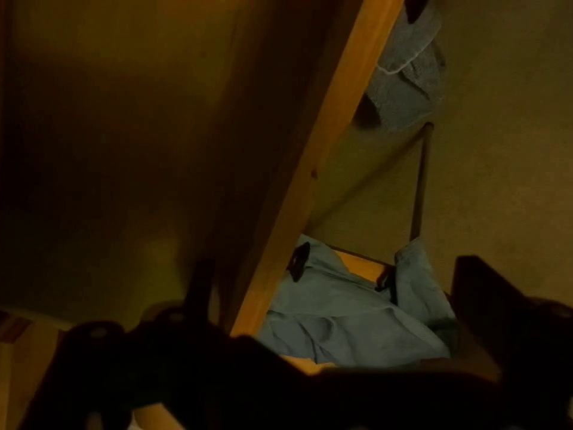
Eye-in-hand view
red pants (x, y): No red pants visible
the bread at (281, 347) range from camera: Can't see any bread
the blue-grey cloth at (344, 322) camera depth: 54 cm
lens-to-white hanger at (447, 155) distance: Not found
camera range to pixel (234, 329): 23 cm
